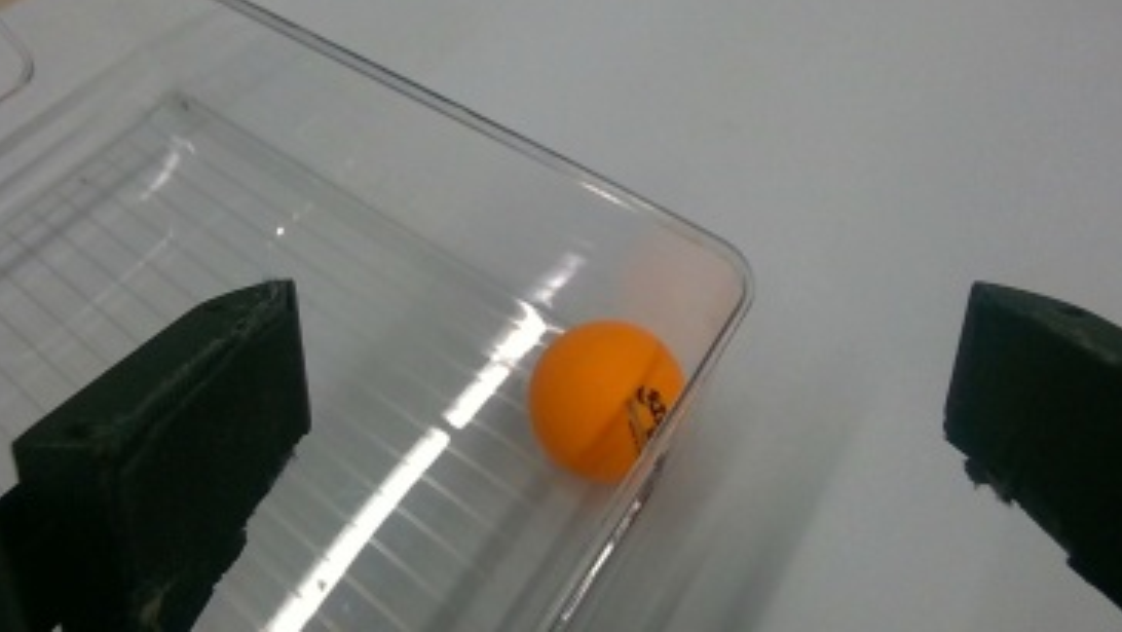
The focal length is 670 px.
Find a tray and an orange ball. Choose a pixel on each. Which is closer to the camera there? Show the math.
Tray: pixel (171, 155), depth ≈ 26.7 cm
Orange ball: pixel (605, 377), depth ≈ 16.9 cm
Depths: 16.9 < 26.7
Answer: orange ball
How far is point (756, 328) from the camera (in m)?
0.214
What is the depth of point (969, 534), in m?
0.178
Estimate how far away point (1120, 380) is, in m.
0.068
